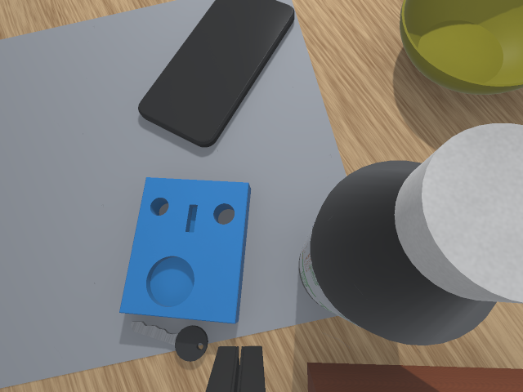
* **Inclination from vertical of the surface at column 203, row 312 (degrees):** 90 degrees
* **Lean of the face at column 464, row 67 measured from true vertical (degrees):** 90 degrees
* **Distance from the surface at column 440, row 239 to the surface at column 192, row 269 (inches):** 6.6 inches
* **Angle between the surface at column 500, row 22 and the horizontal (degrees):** 41 degrees
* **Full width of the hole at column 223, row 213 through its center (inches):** 0.5 inches
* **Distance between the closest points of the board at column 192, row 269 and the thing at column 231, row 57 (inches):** 1.2 inches
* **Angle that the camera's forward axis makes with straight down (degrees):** 17 degrees
